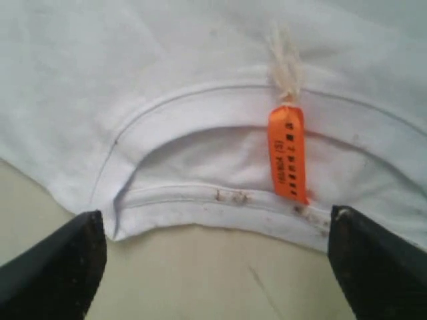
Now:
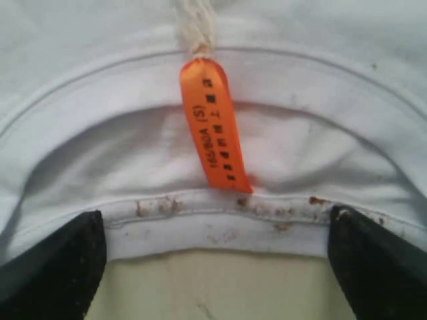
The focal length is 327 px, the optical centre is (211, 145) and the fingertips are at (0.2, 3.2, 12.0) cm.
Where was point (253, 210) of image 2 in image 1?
[306, 217]
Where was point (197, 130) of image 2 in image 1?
[275, 157]
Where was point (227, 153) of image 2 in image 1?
[294, 176]
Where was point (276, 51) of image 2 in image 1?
[348, 99]
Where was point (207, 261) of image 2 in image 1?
[261, 242]
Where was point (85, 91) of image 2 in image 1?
[192, 105]
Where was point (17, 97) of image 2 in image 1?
[144, 99]
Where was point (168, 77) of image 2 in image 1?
[256, 104]
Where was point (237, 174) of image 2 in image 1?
[299, 191]
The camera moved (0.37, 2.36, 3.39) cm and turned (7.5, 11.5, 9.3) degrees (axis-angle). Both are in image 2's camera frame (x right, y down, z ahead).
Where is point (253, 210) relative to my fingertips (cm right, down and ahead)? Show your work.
Match in image 1: (306, 217)
Lens distortion: small
Without the rotation = (306, 217) rotated by (-7.5, -11.5, -9.3) degrees = (254, 248)
Disparity in y = 248 − 210 = 38 px
Pixels from centre = 248 − 145 = 103 px
Depth = (focal length × move down − pixels from centre × move ahead) / disparity = (327 × 2.36 − 103 × 3.39) / 38 = (771.72 − 349.17) / 38 = 422.55 / 38 = 11.1 cm
Right of the camera = (x − centre x) × depth / focal length = (253 − 211) × 11.1 / 327 = 1.4 cm
Down from the camera = (y − centre y) × depth / focal length = (210 − 145) × 11.1 / 327 = 2.2 cm
Offset = (right, down, depth) − fingertips = (1.4, 2.2, 11.1) − (0.2, 3.2, 12.0) = (1.2, -1.0, -0.9) cm
Would the fingertips close on that exact spot? maybe
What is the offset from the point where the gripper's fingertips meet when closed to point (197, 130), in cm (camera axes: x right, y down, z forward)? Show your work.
Match in image 1: (275, 157)
Lens distortion: small
Without the rotation = (275, 157) rotated by (-7.5, -11.5, -9.3) degrees = (214, 194)
Disparity in y = 194 − 130 = 64 px
Pixels from centre = 194 − 145 = 49 px
Depth = (focal length × move down − pixels from centre × move ahead) / disparity = (327 × 2.36 − 49 × 3.39) / 64 = (771.72 − 166.11) / 64 = 605.61 / 64 = 9.5 cm
Right of the camera = (x − centre x) × depth / focal length = (197 − 211) × 9.5 / 327 = -0.4 cm
Down from the camera = (y − centre y) × depth / focal length = (130 − 145) × 9.5 / 327 = -0.4 cm
Offset = (right, down, depth) − fingertips = (-0.4, -0.4, 9.5) − (0.2, 3.2, 12.0) = (-0.6, -3.6, -2.5) cm
Would the fingertips close on that exact spot? no
